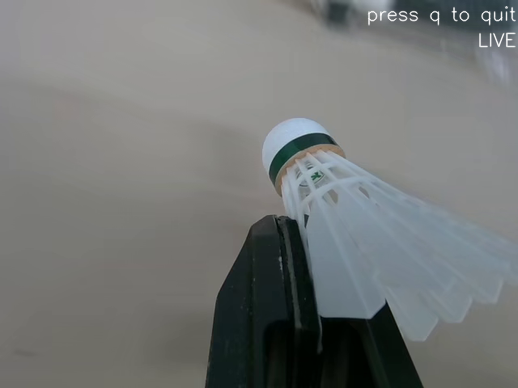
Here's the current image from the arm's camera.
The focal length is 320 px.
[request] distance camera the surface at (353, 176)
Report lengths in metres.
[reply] About 0.089m
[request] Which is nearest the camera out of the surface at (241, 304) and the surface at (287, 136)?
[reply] The surface at (241, 304)
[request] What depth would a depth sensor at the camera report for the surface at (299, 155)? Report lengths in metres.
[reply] About 0.100m
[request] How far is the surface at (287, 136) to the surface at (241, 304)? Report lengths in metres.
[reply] About 0.062m
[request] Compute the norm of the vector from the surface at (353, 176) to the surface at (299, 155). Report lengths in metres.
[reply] About 0.019m
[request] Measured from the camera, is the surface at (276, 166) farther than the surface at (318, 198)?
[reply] Yes
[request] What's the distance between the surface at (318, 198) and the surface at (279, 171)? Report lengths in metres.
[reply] About 0.024m
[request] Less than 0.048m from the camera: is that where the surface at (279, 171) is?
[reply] No
